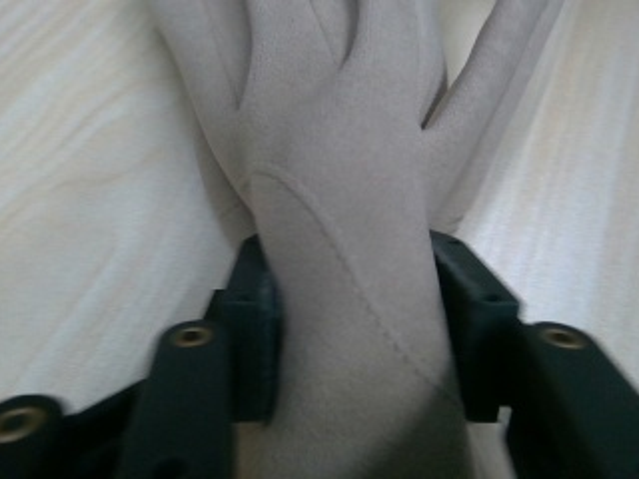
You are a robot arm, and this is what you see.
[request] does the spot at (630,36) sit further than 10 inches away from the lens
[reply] Nope.
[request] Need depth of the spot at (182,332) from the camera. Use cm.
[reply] 7.0 centimeters.
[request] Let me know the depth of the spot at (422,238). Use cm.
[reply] 8.9 centimeters.
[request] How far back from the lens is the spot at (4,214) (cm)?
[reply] 11.2 centimeters.
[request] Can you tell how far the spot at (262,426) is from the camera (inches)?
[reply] 3.2 inches.
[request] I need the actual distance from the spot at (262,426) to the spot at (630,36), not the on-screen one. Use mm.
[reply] 192 millimeters.
